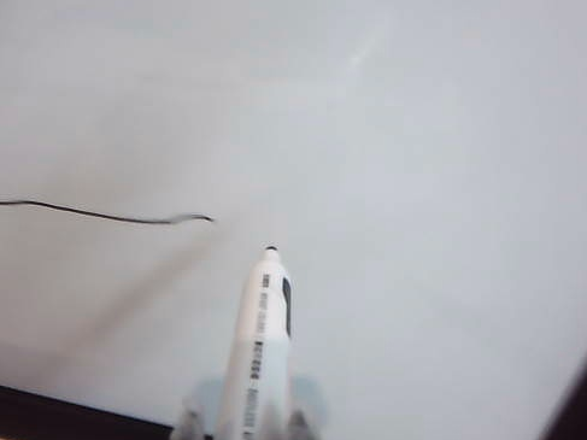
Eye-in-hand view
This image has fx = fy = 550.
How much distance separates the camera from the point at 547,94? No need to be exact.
21 centimeters
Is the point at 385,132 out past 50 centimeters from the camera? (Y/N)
N
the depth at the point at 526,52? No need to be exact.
20 centimeters
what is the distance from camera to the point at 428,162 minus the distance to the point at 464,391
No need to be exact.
-8 centimeters
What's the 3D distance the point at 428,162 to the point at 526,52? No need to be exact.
6 centimeters
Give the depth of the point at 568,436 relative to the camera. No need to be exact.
31 centimeters
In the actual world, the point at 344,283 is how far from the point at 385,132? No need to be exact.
9 centimeters
